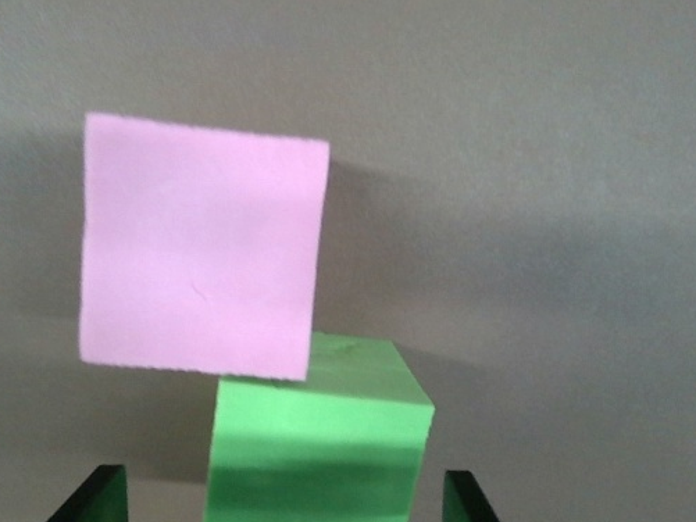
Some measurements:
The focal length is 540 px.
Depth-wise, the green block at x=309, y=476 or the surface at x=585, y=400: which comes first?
Looking at the green block at x=309, y=476 and the surface at x=585, y=400, what sits nearer the lens is the green block at x=309, y=476.
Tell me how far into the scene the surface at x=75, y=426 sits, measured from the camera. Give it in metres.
The surface at x=75, y=426 appears at a camera distance of 0.194 m.
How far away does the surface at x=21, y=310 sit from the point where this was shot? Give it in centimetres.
In this image, the depth of the surface at x=21, y=310 is roughly 18.4 cm.
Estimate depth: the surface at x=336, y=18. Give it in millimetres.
The depth of the surface at x=336, y=18 is 182 mm.
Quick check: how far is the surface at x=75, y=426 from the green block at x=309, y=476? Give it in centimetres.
The vector from the surface at x=75, y=426 to the green block at x=309, y=476 has a length of 10.4 cm.
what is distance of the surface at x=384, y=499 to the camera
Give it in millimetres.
The surface at x=384, y=499 appears at a camera distance of 150 mm.
